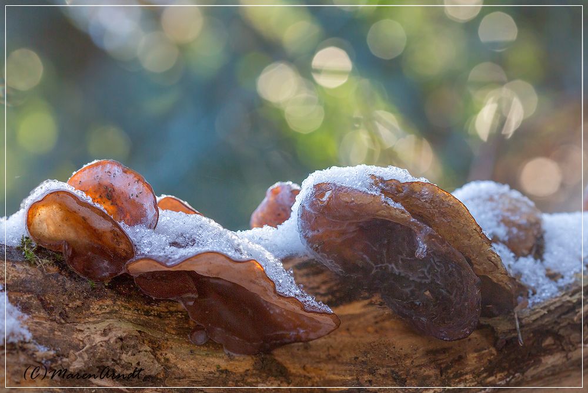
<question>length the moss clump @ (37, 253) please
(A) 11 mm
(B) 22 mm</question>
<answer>(A)</answer>
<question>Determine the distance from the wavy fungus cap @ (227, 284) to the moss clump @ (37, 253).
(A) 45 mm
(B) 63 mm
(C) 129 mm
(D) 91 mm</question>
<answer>(A)</answer>
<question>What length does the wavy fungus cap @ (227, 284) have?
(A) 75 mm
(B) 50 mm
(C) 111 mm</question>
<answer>(B)</answer>
